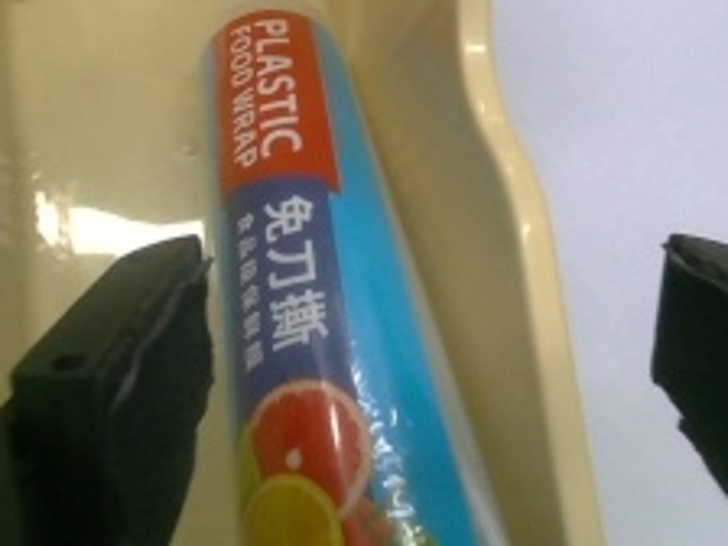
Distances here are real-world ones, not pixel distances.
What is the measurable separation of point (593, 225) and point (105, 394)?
316 millimetres

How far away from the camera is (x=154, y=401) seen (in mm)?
80

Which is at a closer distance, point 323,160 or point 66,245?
point 323,160

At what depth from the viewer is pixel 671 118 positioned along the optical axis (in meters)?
0.368

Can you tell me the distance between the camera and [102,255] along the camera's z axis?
0.301 meters

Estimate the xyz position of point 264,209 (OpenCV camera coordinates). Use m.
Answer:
(-0.029, -0.019, 0.207)

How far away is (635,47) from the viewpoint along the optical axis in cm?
36.8

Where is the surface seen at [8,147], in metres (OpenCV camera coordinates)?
(-0.147, -0.052, 0.288)

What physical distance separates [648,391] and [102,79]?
296 mm

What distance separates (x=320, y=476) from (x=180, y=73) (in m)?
0.217

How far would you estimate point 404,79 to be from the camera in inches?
9.37

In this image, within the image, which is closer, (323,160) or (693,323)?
(693,323)

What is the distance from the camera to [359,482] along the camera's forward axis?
0.164 m

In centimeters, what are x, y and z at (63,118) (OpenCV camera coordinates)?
(-13.1, -6.7, 30.4)

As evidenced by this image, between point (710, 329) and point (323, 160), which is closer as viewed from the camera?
point (710, 329)

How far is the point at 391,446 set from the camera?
16.9cm

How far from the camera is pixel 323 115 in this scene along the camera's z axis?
233 millimetres

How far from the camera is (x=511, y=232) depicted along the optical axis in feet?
0.589

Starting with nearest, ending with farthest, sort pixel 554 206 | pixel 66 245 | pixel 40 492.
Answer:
pixel 40 492 < pixel 66 245 < pixel 554 206

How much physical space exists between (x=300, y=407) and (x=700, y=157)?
0.293 metres

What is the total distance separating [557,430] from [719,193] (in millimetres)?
257

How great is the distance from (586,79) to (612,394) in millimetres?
159

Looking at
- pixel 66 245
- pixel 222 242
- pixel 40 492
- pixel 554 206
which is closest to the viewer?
pixel 40 492
